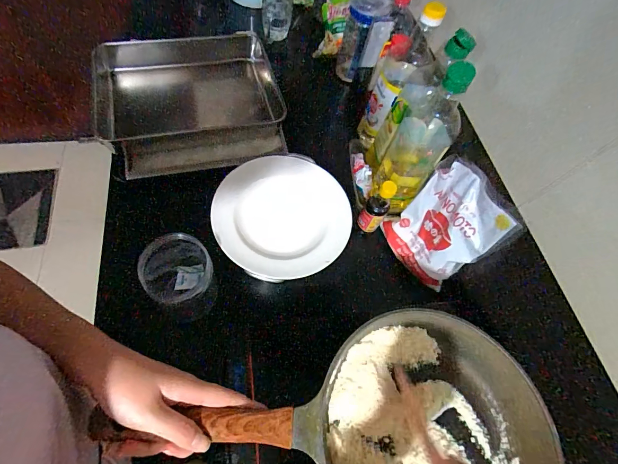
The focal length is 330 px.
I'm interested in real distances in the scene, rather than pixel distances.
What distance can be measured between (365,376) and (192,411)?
196 mm

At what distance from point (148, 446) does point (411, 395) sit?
0.942 ft

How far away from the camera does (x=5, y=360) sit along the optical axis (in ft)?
0.710

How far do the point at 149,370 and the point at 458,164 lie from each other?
0.497 metres

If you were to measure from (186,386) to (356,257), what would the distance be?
1.448 ft

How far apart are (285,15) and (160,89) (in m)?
0.380

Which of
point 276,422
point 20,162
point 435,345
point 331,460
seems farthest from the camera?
point 20,162

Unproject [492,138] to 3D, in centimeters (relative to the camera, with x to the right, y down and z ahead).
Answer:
(27.2, -14.0, 51.8)

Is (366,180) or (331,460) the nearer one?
(331,460)

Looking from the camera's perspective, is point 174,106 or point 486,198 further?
point 174,106

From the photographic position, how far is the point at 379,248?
2.193ft

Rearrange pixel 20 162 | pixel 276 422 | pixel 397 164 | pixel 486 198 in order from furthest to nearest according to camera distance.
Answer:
pixel 20 162 > pixel 397 164 > pixel 486 198 > pixel 276 422

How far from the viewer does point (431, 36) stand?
57.7 cm

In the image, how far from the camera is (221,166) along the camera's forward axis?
0.654 m

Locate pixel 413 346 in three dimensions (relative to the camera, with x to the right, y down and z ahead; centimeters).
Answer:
(12.8, 14.1, 43.3)

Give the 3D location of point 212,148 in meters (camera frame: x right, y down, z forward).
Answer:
(-0.199, -0.170, 0.658)

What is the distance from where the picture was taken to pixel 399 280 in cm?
66.8

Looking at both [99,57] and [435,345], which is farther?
[99,57]

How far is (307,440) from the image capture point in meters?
0.326

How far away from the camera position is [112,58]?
701 millimetres

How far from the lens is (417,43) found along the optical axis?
60.0 centimetres

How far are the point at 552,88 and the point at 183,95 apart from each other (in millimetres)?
742

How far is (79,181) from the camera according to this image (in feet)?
5.318
